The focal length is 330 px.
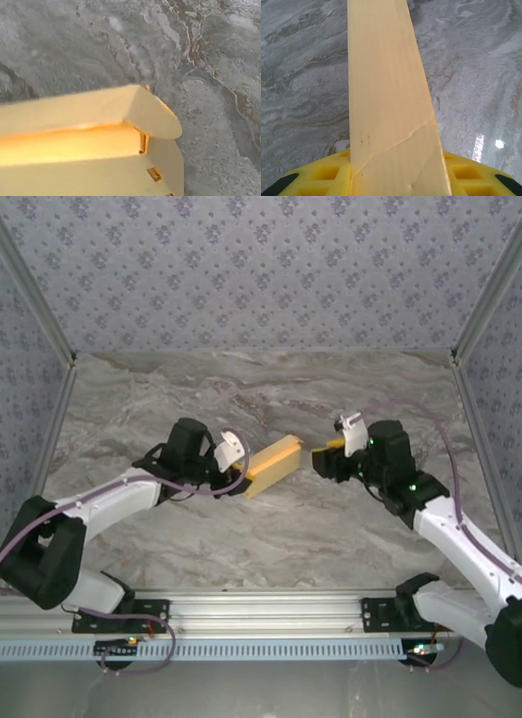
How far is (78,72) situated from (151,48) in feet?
0.300

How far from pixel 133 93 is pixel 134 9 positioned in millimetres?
296

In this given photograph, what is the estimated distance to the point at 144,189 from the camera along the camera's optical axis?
0.198m

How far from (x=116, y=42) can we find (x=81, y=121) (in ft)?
0.870

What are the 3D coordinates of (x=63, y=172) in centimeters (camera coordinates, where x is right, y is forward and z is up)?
(-3.6, 18.0, -4.1)

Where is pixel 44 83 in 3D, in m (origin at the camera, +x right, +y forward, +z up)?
(-0.105, 0.404, 0.017)

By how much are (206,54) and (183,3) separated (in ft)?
0.300

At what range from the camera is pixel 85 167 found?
0.569 feet

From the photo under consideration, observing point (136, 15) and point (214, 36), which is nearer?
point (214, 36)

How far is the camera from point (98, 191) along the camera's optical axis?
0.203 meters

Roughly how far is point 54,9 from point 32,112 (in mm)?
337

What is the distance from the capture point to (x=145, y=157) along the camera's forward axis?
16.4cm

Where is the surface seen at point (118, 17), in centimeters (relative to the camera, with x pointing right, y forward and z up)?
(-1.5, 43.7, 10.5)

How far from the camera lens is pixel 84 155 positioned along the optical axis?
0.541 ft

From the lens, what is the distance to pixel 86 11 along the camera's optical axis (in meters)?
0.461

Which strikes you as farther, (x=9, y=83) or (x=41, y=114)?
(x=9, y=83)

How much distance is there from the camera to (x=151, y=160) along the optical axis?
0.168 meters

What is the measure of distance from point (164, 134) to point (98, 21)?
307mm

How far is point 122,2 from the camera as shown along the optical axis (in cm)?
45.2

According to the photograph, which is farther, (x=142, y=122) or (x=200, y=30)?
(x=200, y=30)

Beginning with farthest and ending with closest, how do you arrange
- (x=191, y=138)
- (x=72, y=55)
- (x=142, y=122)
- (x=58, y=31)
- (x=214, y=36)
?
(x=58, y=31) → (x=72, y=55) → (x=214, y=36) → (x=191, y=138) → (x=142, y=122)

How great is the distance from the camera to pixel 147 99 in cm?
17.1

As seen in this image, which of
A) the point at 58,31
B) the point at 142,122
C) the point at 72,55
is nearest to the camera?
the point at 142,122
